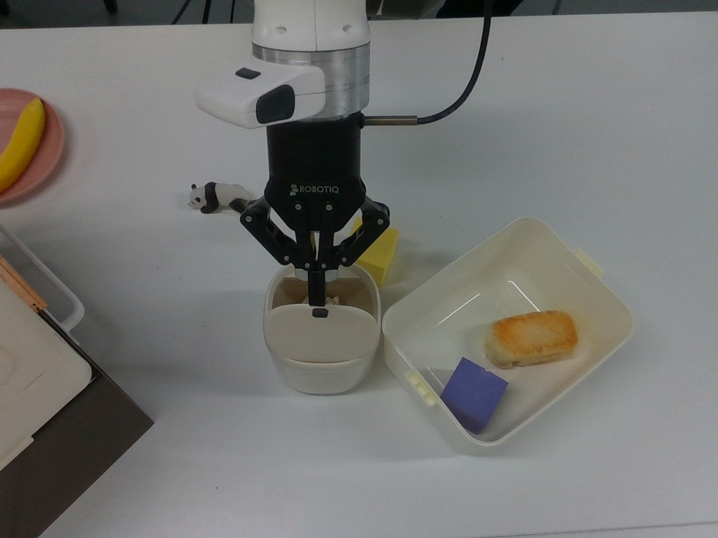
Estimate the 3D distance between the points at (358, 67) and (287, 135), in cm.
7.2
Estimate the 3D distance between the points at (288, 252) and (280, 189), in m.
0.058
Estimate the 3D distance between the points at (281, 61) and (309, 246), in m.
0.159
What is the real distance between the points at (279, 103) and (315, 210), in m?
0.115
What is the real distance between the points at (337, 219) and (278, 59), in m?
0.143
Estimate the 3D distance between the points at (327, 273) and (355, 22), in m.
0.214
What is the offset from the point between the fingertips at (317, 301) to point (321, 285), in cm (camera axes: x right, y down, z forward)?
0.5, -1.6, -2.1
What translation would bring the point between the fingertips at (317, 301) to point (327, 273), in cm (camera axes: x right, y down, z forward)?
1.0, -2.6, -2.3
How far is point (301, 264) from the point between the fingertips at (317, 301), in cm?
4.8
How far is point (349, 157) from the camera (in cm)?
51.7
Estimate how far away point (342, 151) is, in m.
0.510
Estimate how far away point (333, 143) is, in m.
0.502
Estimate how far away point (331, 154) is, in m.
0.505
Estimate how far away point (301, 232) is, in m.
0.556
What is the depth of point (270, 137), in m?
0.516
